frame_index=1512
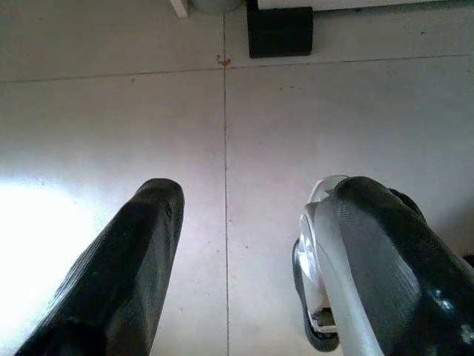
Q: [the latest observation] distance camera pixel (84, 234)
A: About 58.7 centimetres
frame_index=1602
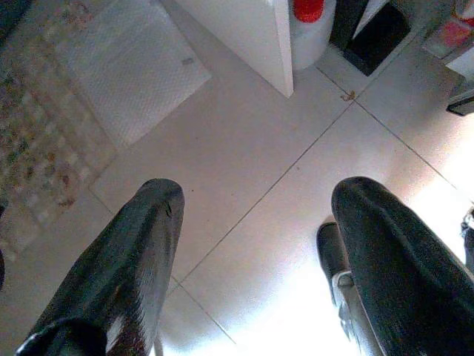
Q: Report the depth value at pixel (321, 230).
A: About 63.7 centimetres
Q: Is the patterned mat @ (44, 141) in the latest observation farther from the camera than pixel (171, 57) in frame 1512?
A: Yes
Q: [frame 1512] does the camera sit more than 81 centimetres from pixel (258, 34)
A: No
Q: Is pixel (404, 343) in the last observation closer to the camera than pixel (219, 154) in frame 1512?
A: Yes
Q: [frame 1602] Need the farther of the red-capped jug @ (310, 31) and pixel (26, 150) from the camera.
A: Pixel (26, 150)
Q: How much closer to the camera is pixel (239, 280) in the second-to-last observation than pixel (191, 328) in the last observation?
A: 14.9 centimetres
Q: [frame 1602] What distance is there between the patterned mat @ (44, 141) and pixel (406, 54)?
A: About 89.8 centimetres
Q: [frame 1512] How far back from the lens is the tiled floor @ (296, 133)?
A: About 57.2 centimetres
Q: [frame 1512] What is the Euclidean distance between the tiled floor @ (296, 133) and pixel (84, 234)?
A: About 45.4 centimetres
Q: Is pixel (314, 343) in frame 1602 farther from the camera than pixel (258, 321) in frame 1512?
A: Yes
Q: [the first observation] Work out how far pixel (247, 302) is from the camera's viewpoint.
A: About 55.9 centimetres
